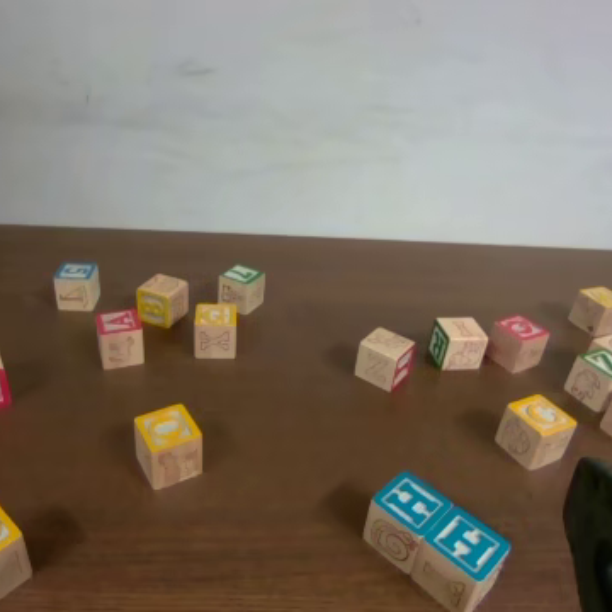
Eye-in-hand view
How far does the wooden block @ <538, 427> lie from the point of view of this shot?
Roughly 331 millimetres from the viewpoint.
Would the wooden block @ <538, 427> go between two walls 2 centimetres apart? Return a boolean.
false
